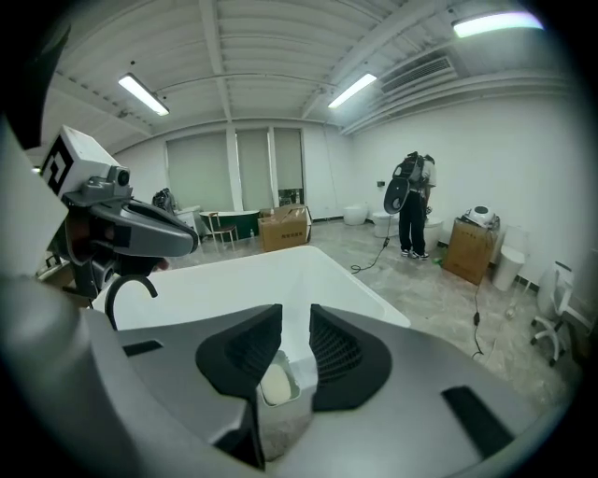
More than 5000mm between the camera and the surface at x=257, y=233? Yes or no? No
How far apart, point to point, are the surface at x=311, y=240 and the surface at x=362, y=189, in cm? It's about 230.0cm.
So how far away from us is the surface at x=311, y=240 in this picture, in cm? Around 273.6cm.
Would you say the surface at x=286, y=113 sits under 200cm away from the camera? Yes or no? No
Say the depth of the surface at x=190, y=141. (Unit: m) I'd estimate 2.590m.
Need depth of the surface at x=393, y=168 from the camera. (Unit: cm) Its depth is about 262.2cm.
